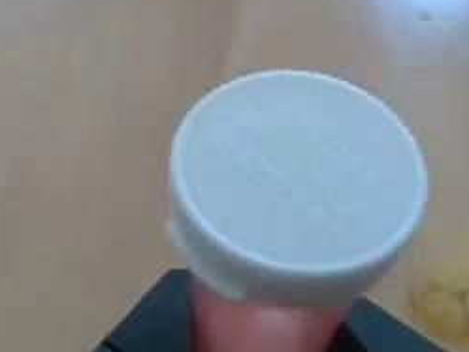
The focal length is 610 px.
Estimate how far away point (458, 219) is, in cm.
18.0
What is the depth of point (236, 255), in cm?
6.5
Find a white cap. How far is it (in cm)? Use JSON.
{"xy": [300, 176], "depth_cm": 7.0}
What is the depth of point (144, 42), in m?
0.205
